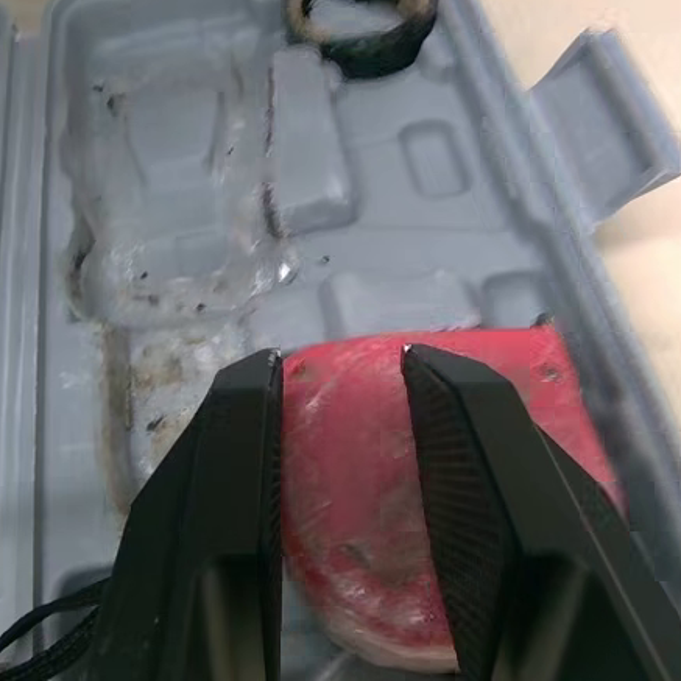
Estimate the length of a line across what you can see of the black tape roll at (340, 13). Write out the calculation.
Physical span ≈ 4.3 cm
Edges: (284, 10), (435, 20)
Apparent span = sqrt((435 - 284)^2 + (20 - 10)^2) = 151 px
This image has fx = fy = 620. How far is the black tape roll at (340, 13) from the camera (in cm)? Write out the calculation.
Distance = focal length * physical span / apparent span = 620 * 4.3 / 151 = 17.7 cm
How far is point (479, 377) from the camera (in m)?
0.080
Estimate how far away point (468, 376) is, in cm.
8.1
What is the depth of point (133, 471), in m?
0.126
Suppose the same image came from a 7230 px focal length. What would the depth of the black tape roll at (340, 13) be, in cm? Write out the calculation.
Distance = focal length * physical span / apparent span = 7230 * 4.3 / 151 = 205.9 cm
